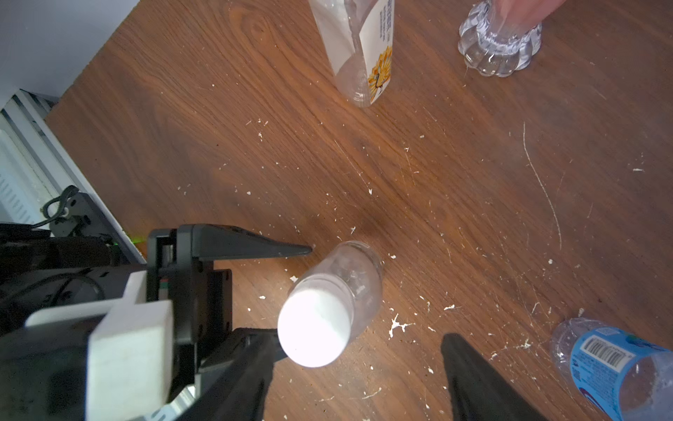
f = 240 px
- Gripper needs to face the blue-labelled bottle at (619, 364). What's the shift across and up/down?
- Roughly 21.5 cm to the right and 9.7 cm down.
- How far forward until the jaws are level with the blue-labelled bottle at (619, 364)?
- The blue-labelled bottle at (619, 364): 5.6 cm.
